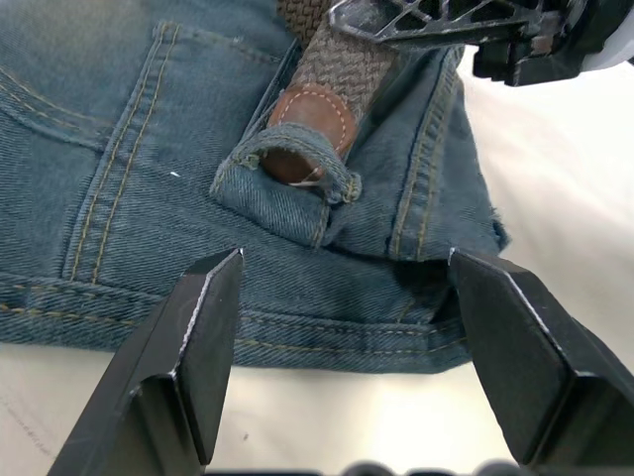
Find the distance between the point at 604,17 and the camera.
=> It's 5.2 in away.
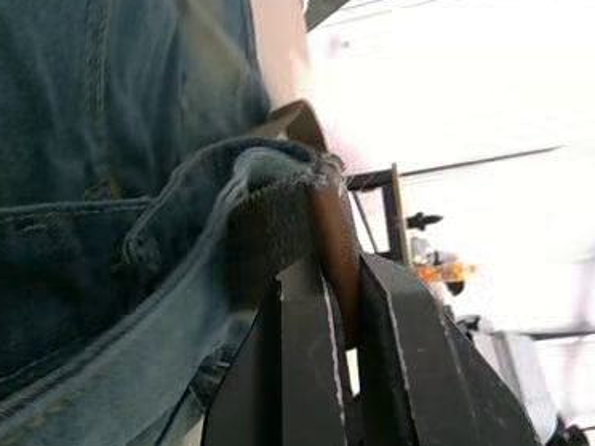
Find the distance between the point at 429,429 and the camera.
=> It's 2.5 in away.
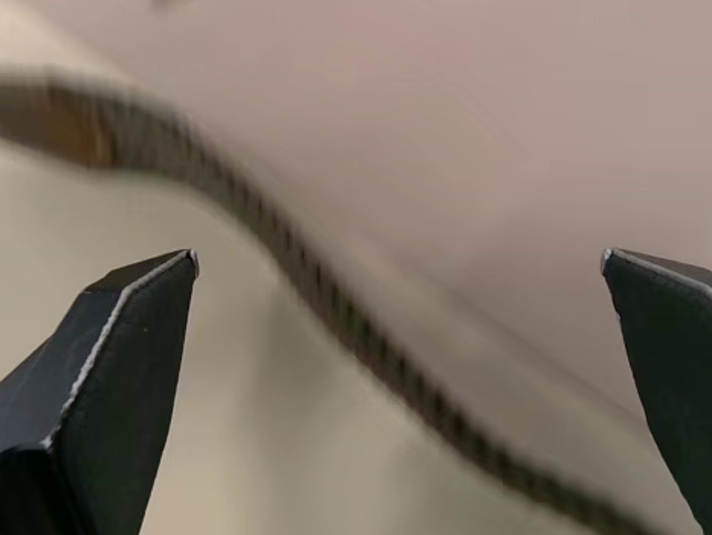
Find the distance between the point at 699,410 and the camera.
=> It's 3.0 in away.
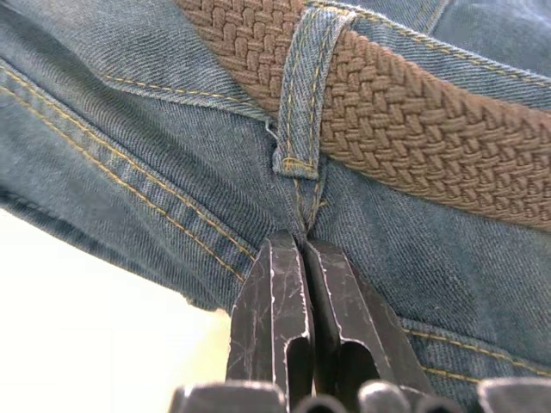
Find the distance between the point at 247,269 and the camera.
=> It's 4.1 in away.
